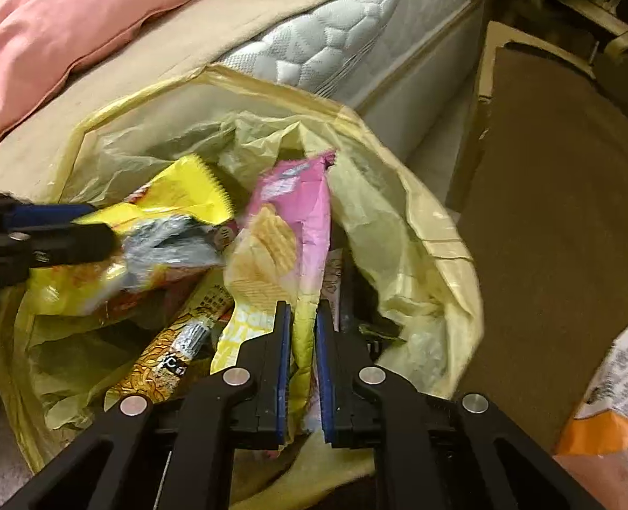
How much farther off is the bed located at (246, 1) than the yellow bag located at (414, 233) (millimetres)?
Depth difference is 163mm.
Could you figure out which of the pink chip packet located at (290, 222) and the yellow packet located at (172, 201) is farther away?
The yellow packet lies farther out.
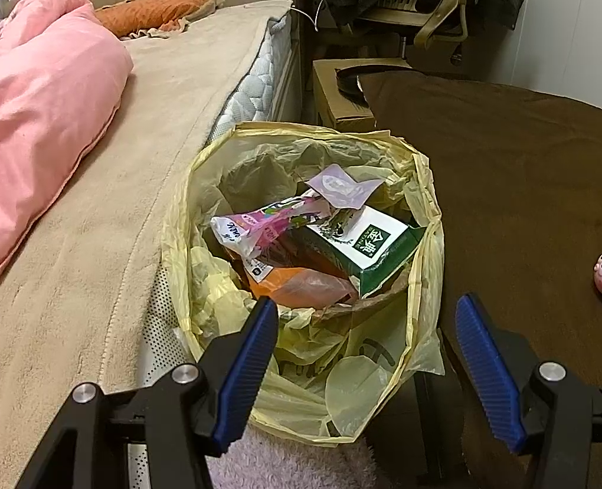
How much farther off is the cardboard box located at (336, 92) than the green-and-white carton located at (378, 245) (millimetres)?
Depth difference is 628mm.
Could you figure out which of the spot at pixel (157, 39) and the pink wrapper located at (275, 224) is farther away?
The spot at pixel (157, 39) lies farther out.
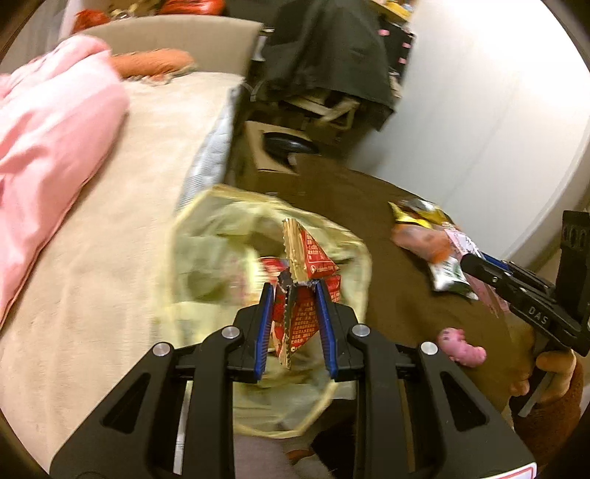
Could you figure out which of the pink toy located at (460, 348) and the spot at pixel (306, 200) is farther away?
The spot at pixel (306, 200) lies farther out.
